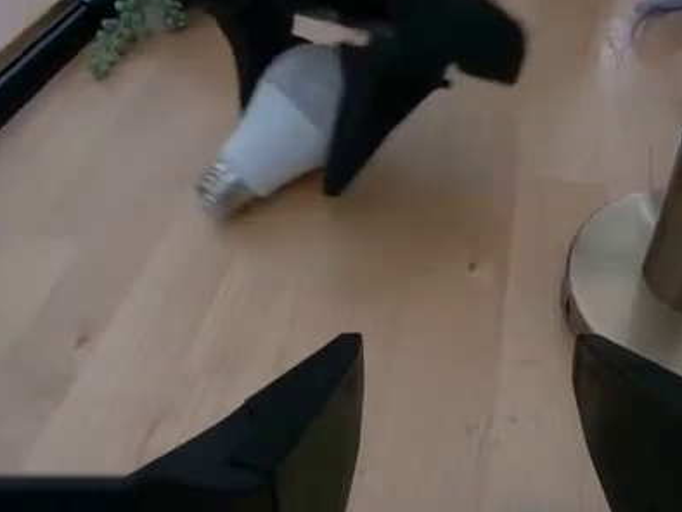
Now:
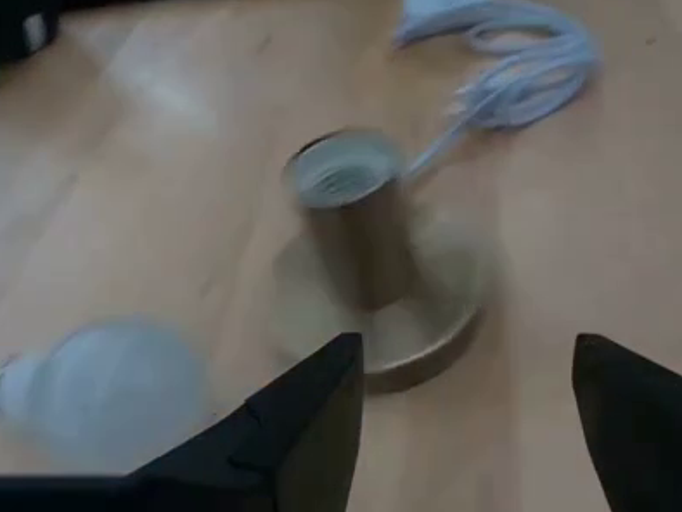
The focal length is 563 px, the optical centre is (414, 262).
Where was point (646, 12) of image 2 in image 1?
out of view
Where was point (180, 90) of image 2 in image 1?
hidden
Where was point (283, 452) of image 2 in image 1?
on the gripper
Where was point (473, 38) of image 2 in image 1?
out of view
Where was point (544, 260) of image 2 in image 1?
out of view
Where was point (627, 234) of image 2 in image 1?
out of view
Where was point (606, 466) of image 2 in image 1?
on the gripper
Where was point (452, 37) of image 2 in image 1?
out of view
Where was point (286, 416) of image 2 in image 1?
on the gripper
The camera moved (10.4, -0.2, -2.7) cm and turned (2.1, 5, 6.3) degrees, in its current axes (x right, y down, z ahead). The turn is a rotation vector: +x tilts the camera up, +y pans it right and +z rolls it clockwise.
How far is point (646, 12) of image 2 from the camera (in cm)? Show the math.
Match in image 1: out of view, so can't triangulate
Estimated depth ≈ 39.4 cm
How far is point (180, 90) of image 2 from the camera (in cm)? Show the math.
Match in image 1: hidden, so can't triangulate
Estimated depth ≈ 40.2 cm
